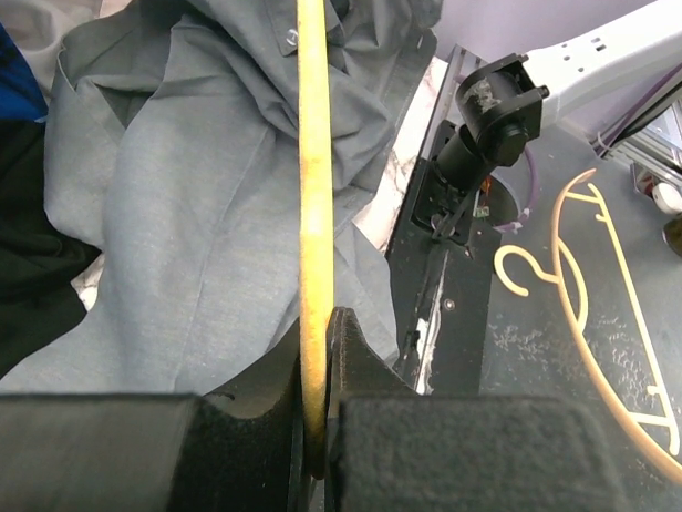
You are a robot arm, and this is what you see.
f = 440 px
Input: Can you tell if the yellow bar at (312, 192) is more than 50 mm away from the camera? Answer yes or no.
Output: Yes
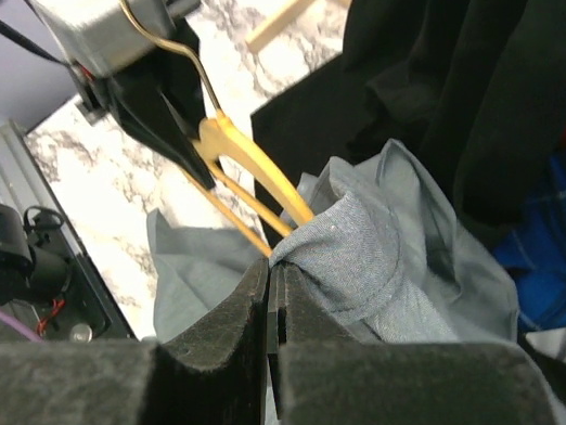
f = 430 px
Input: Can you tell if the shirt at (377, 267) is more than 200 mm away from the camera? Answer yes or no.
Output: No
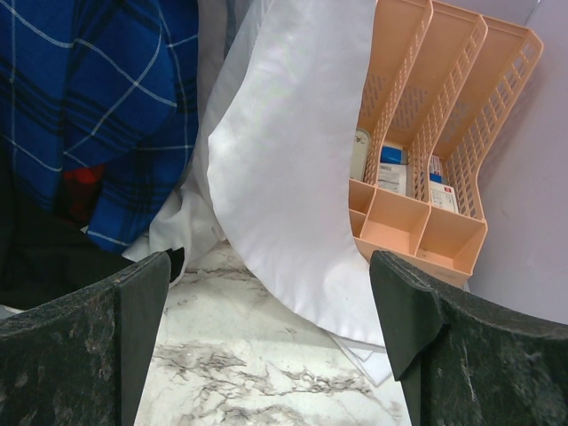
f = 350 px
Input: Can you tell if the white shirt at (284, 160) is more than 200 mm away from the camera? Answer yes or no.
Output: Yes
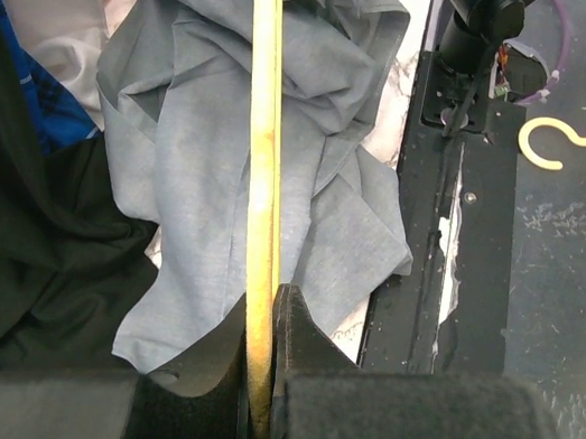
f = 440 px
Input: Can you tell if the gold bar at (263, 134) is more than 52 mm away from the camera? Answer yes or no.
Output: Yes
